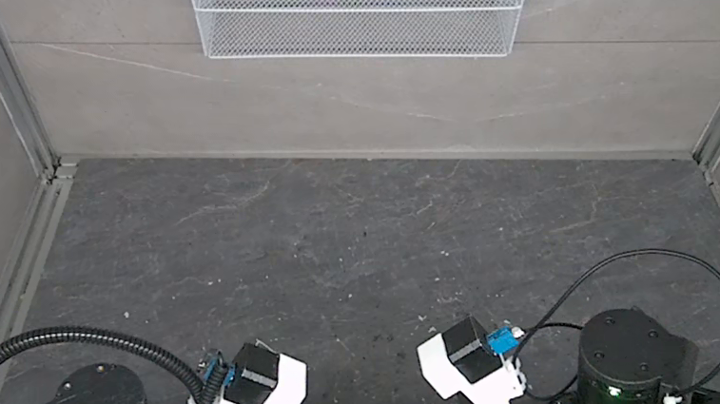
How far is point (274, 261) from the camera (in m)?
1.094
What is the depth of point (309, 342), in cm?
99.9
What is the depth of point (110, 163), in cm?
122.6
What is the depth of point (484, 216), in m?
1.153
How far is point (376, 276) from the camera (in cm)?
107.3
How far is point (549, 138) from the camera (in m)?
1.244
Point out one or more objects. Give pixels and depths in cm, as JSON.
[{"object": "left black corrugated cable", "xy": [164, 365], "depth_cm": 43.0}]
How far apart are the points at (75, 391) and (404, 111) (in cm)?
85.4
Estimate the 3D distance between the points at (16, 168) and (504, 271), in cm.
84.1
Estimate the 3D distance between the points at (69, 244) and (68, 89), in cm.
27.0
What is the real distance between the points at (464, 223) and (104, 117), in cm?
64.3
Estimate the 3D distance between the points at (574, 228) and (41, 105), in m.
0.922
